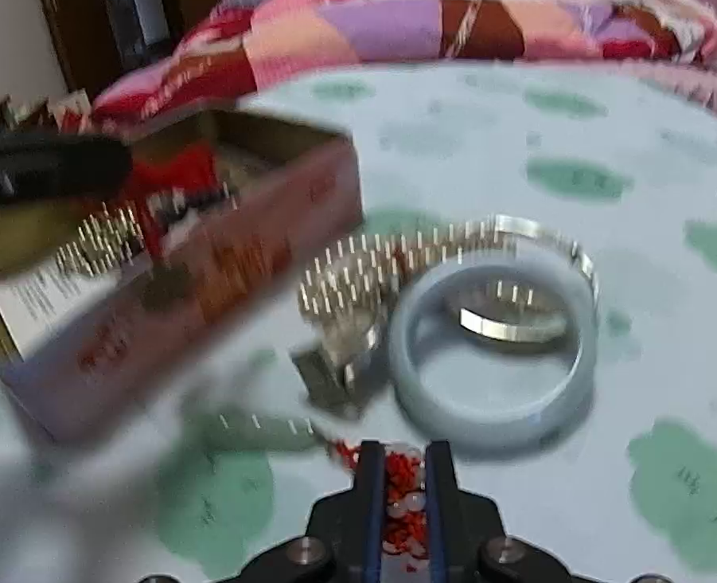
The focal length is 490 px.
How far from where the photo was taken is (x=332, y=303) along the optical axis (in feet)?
0.66

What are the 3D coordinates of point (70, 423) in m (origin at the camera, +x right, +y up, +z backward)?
(-0.115, -0.049, -0.163)

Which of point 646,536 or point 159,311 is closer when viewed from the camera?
point 646,536

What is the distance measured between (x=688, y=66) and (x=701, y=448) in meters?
1.22

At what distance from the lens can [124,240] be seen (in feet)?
0.85

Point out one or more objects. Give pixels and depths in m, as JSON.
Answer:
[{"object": "pendant", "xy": [167, 283], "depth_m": 0.182}, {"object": "box", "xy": [253, 260], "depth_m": 0.213}, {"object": "red bead tassel", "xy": [402, 493], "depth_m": 0.109}]

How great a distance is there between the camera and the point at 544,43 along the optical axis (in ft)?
2.94

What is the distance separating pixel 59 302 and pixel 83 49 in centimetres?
371.0

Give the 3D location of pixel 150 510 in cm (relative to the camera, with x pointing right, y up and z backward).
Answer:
(-7.3, -7.3, -14.4)

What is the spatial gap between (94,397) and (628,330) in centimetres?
21.5

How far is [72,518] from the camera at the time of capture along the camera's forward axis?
14.0 cm

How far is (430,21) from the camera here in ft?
2.87

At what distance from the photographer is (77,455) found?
0.16m

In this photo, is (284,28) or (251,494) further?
(284,28)

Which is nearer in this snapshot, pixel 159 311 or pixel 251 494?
pixel 251 494

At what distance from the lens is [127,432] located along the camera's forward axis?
17.1cm

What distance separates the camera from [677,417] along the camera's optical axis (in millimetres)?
139

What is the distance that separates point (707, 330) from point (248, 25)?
1.22 m
